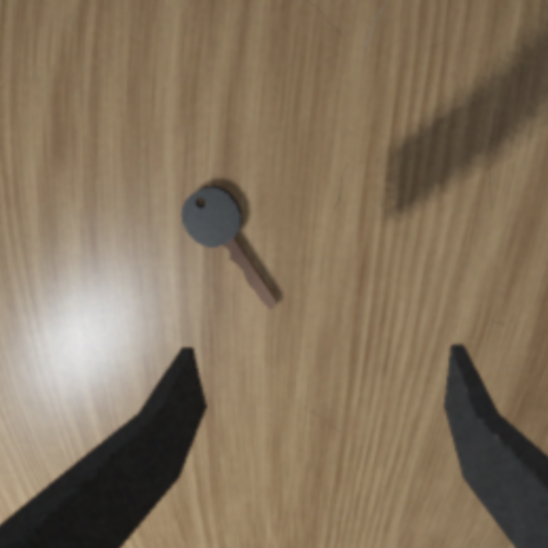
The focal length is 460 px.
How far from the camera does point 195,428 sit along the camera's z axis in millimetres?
124

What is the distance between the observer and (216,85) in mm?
150

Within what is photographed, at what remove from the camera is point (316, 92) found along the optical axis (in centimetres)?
14.6

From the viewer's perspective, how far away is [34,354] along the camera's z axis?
8.54 inches

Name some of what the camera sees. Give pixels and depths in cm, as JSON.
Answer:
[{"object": "key", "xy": [221, 231], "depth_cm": 16.9}]

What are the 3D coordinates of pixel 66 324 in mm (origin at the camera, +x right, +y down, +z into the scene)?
(-100, 24, 204)

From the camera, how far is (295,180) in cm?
16.0

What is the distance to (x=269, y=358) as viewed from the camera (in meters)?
0.192

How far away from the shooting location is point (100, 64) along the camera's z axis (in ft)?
0.502

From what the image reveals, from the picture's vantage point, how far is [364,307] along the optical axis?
6.90 inches

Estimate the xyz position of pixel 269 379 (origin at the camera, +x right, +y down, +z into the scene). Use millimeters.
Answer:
(-2, 46, 197)
